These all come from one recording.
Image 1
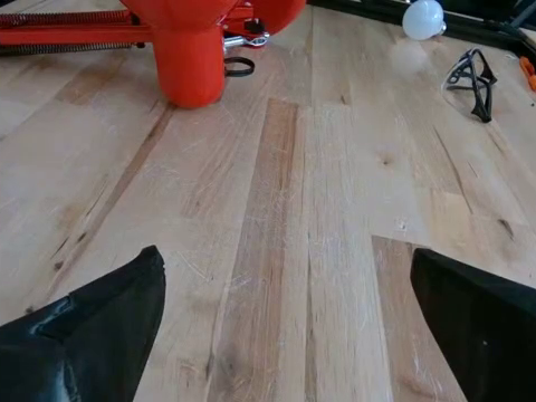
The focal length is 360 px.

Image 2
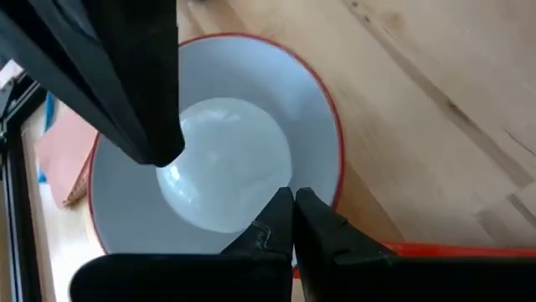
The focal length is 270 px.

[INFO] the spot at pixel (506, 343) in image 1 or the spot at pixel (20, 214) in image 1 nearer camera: The spot at pixel (506, 343) in image 1
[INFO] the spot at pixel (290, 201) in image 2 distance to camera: 8.9 cm
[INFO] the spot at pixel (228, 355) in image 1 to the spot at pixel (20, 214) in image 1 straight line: 14.7 cm
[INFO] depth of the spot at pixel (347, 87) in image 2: 23.5 cm
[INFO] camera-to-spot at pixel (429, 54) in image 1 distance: 54.6 cm
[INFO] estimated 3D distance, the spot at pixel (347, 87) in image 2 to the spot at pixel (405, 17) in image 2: 7.6 cm
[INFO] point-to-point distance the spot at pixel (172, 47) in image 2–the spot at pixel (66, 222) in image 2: 39.0 cm
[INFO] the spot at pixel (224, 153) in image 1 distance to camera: 28.4 cm
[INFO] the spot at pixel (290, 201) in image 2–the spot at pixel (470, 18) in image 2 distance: 22.2 cm
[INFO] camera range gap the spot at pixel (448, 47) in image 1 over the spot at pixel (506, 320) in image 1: 51.4 cm
